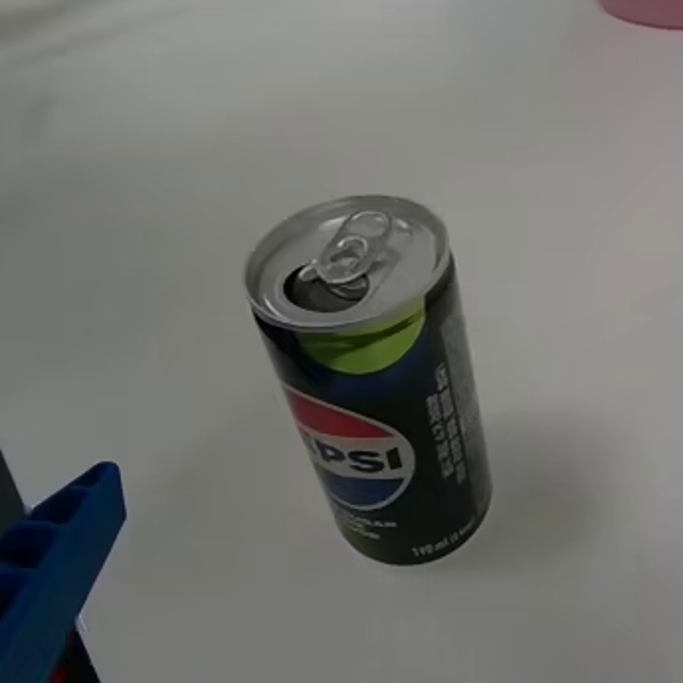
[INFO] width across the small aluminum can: 4.7 cm
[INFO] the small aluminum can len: 11.0 cm
